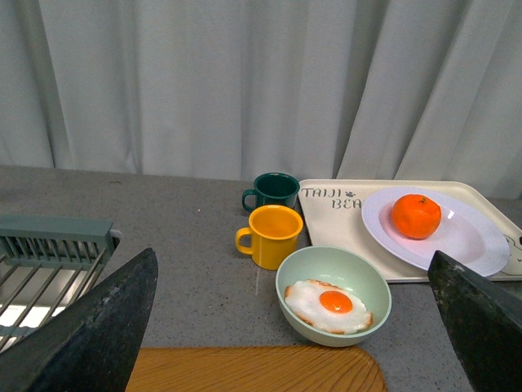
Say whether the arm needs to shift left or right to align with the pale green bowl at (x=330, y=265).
right
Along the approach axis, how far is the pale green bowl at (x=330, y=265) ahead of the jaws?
25.7 centimeters
